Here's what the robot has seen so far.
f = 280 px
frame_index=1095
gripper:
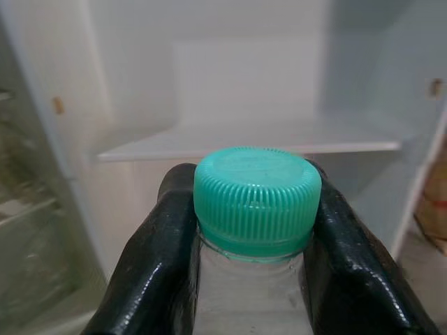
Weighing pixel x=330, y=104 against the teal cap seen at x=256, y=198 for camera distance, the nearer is the teal cap seen at x=256, y=198.
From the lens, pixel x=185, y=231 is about 2.4 in away.
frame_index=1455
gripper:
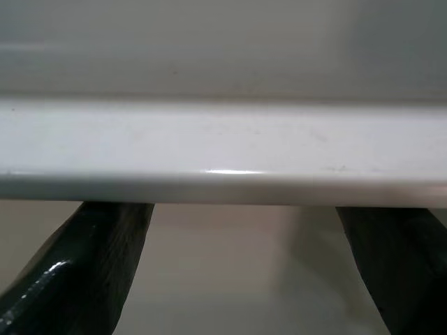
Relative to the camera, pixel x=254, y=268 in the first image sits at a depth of 2.7 in.
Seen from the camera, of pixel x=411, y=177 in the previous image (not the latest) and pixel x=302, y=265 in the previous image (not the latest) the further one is pixel x=411, y=177 in the previous image (not the latest).
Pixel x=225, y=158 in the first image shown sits 2.9 in from the camera.
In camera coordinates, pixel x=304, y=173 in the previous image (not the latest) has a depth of 2.6 in.
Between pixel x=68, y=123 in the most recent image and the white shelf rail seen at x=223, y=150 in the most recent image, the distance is 1.5 in.
